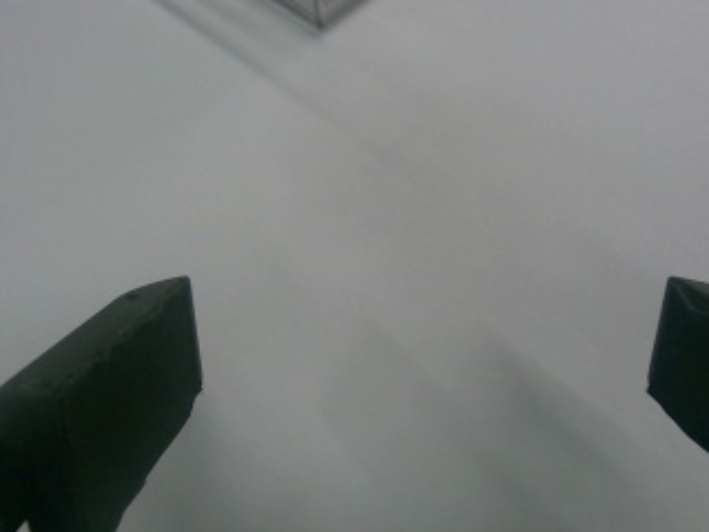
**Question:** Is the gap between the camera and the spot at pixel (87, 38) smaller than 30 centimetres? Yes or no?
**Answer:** Yes.

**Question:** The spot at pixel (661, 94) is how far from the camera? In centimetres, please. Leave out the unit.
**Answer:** 16.4

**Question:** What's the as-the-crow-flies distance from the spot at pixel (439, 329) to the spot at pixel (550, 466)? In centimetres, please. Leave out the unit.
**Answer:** 4.4

